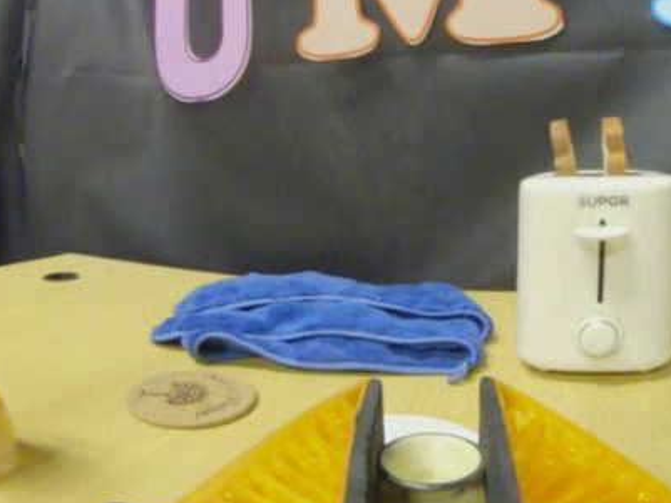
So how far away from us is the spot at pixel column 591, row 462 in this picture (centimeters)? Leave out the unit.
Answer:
9.7
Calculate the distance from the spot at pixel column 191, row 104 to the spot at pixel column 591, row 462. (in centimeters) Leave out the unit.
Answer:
100.3
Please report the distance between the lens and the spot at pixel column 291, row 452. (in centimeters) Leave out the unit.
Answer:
11.4
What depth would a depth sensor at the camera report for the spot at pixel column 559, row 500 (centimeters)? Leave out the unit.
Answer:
8.5
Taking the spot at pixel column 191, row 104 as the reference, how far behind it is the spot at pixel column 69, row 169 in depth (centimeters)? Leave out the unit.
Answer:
15.2
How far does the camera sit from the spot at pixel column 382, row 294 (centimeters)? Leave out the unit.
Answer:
58.9
